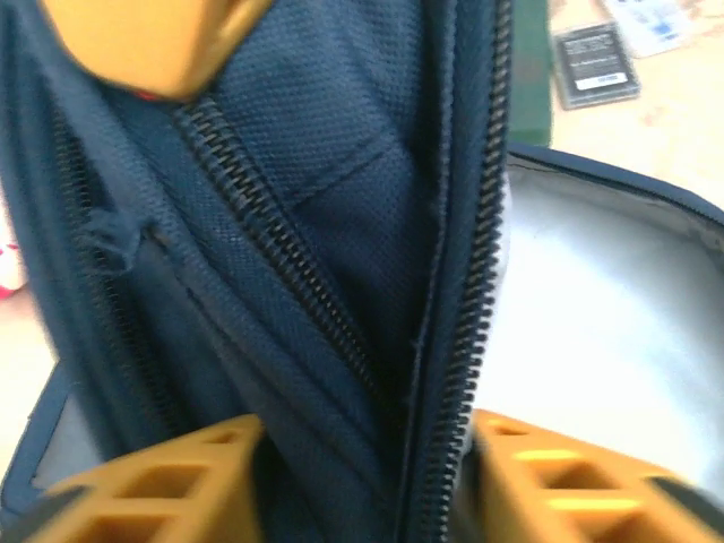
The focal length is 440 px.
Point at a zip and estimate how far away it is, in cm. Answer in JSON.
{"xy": [238, 180], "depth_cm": 6.3}
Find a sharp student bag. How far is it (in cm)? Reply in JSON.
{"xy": [265, 232], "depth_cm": 6.6}
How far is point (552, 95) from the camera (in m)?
0.373
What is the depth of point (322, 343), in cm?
7.4
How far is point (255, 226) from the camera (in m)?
0.065
